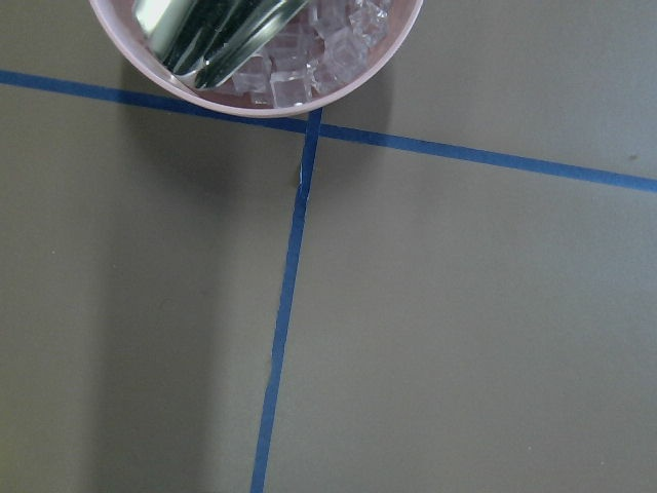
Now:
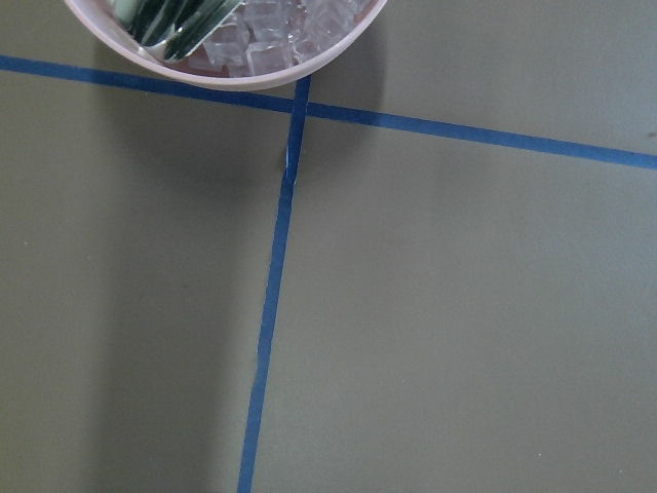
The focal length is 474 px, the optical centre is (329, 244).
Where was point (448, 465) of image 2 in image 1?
[446, 459]
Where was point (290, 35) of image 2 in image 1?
[308, 65]
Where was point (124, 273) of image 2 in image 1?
[147, 281]
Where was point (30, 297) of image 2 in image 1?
[57, 303]
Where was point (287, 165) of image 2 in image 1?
[301, 182]
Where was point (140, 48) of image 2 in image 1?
[171, 77]
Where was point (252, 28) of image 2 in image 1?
[273, 57]
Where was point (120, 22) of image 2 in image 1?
[155, 53]
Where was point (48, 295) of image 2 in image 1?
[75, 301]
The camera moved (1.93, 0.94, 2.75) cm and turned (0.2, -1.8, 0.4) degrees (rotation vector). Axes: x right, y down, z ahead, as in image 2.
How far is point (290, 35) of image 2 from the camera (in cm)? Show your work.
Match in image 1: (308, 65)
Lens distortion: small
Corrected for the turn = (308, 65) rotated by (-0.2, 1.8, -0.4) degrees = (322, 67)
Parallax in x = 322 - 290 = 32 px
Pixels from centre = 322 - 329 = -7 px
Depth = (focal length * move right - pixels from centre * move ahead) / parallax = (474 * 1.93 - (-7) * 2.75) / 32 = (914.82 - (-19.25)) / 32 = 934.07 / 32 = 29.2 cm
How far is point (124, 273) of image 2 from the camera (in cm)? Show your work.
Match in image 1: (147, 281)
Lens distortion: small
Corrected for the turn = (147, 281) rotated by (-0.2, 1.8, -0.4) degrees = (164, 283)
Parallax in x = 164 - 124 = 40 px
Pixels from centre = 164 - 329 = -165 px
Depth = (focal length * move right - pixels from centre * move ahead) / parallax = (474 * 1.93 - (-165) * 2.75) / 40 = (914.82 - (-453.75)) / 40 = 1368.57 / 40 = 34.2 cm
